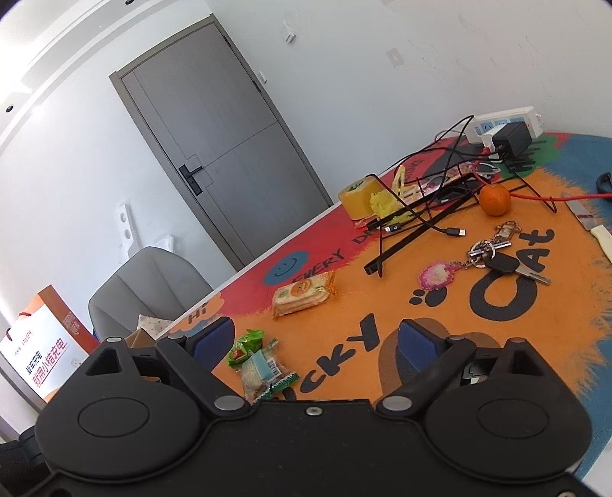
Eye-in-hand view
If the arm picks up objects in order from the left of the image to the right, which does it grab first, the tangerine @ (494, 200) or the teal-label pack @ (262, 369)? Format: JSON

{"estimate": "the teal-label pack"}

Would the claim 'the teal-label pack @ (262, 369) sits to the left of the tangerine @ (494, 200) from the camera's view' be accurate? Format: JSON

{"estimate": "yes"}

